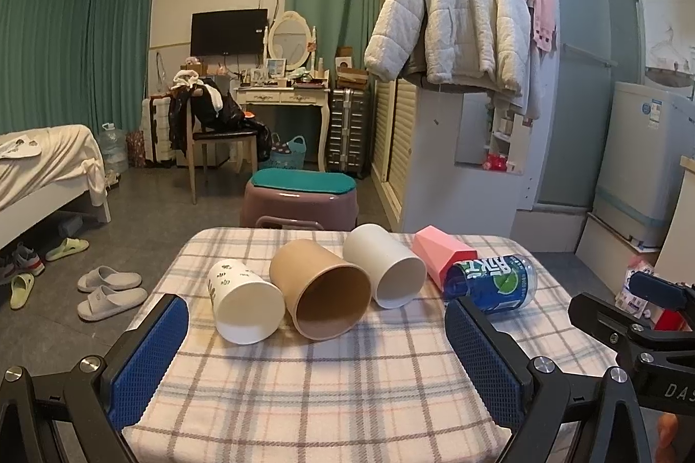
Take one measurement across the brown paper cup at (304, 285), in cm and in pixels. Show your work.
Real size ~ 11.2 cm
Edges: (270, 266), (360, 318)
Size in the image = sqrt((360 - 270)**2 + (318 - 266)**2) = 104 px
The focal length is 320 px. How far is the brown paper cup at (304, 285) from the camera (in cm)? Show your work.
Distance = focal length * real size / size in the image = 320 * 11.2 / 104 = 34.5 cm
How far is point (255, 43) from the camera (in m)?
2.487
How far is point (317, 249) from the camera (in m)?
0.329
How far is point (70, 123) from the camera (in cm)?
260.6
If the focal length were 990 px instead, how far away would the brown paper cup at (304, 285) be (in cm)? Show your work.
Distance = focal length * real size / size in the image = 990 * 11.2 / 104 = 106.6 cm
